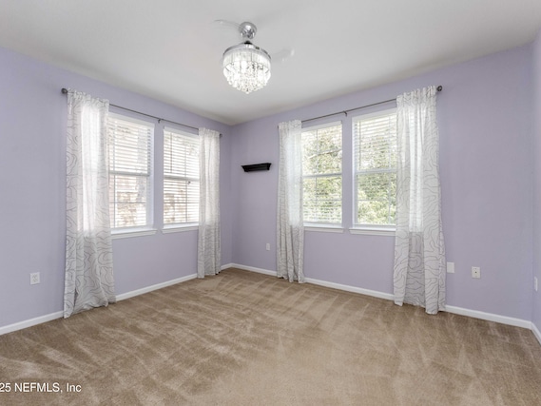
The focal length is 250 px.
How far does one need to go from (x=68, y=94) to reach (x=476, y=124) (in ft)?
14.2

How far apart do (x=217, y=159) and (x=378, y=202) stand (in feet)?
8.77

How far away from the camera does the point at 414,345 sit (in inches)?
80.3

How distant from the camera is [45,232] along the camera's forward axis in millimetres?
2663

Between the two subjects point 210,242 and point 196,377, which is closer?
point 196,377

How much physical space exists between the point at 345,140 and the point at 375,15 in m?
1.62

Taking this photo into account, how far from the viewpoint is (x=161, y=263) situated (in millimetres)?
3668

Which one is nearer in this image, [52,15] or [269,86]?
[52,15]

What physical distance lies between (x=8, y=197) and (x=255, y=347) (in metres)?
2.68

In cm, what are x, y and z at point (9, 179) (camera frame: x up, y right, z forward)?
(22, -245, 245)

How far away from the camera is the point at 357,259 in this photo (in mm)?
3315

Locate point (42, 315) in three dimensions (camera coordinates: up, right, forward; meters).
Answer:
(-1.13, -2.30, 2.63)

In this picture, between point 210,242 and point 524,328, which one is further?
point 210,242

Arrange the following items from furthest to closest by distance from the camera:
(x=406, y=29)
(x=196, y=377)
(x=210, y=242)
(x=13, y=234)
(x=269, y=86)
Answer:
1. (x=210, y=242)
2. (x=269, y=86)
3. (x=13, y=234)
4. (x=406, y=29)
5. (x=196, y=377)

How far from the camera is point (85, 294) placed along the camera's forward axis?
9.48 feet

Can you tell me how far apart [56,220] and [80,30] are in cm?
185

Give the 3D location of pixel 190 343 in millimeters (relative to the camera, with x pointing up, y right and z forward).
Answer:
(-1212, -682, 2182)

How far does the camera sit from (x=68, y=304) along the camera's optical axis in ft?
8.91

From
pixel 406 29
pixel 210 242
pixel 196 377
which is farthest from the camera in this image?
pixel 210 242

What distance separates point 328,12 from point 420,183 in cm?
196

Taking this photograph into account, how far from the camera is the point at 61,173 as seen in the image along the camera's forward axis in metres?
2.77

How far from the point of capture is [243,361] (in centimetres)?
191

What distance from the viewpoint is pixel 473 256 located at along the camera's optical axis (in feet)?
8.23
